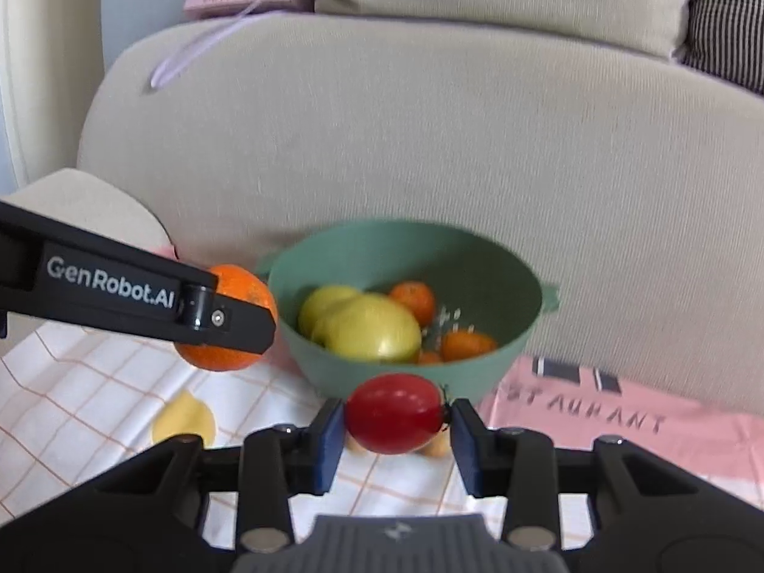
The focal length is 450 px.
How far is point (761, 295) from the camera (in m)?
0.334
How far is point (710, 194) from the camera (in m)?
0.333
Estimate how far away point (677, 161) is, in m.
0.337
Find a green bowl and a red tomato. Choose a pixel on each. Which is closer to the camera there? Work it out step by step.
Green bowl: at (467, 269), depth ~ 39.7 cm
Red tomato: at (393, 414), depth ~ 13.4 cm
Depths: 13.4 < 39.7
Closer: red tomato
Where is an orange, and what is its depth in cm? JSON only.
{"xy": [234, 280], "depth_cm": 16.8}
